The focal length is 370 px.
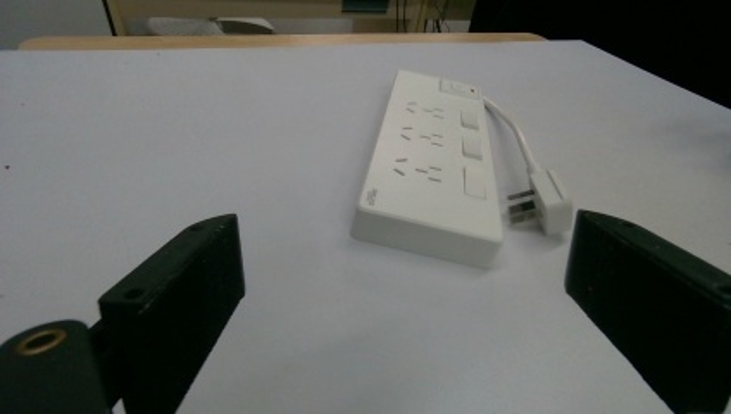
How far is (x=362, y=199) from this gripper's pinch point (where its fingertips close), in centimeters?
10.3

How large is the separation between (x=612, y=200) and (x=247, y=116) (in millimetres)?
304

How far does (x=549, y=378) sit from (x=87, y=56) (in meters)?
0.445

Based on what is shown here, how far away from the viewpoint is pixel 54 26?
42.85 inches

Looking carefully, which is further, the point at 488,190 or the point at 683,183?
the point at 683,183

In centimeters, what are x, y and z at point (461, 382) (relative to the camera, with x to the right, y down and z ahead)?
(4.4, 7.9, 16.8)

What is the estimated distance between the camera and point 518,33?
69.4 cm

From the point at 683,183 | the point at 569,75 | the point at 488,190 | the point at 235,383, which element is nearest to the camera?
the point at 235,383

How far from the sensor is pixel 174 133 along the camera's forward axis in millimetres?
274

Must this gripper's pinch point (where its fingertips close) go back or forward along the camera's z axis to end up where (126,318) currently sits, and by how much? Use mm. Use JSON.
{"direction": "back", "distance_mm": 52}

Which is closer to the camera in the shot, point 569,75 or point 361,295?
point 361,295

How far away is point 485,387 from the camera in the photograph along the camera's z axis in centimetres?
16.8

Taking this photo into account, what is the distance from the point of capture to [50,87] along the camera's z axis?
0.297 meters

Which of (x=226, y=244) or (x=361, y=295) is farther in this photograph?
(x=361, y=295)

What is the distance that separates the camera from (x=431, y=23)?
1.718 metres

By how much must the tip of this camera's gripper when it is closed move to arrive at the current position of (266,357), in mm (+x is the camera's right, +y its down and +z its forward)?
(-53, 60, 50)

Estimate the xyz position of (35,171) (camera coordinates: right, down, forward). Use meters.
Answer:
(-0.200, -0.021, 0.225)

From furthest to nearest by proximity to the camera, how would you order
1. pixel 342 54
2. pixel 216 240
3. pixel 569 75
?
pixel 569 75 > pixel 342 54 > pixel 216 240

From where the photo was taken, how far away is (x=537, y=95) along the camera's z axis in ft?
1.442

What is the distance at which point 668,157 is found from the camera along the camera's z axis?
0.372m

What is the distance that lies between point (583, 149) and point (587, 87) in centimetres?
19.4

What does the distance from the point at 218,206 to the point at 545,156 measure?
277mm

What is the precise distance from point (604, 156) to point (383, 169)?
0.245 metres

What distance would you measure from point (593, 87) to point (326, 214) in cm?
45.5

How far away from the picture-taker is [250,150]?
273 millimetres

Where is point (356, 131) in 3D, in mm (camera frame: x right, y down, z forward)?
(-7, -63, 315)

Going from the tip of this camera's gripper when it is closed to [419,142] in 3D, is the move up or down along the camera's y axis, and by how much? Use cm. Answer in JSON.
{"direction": "up", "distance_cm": 5.3}
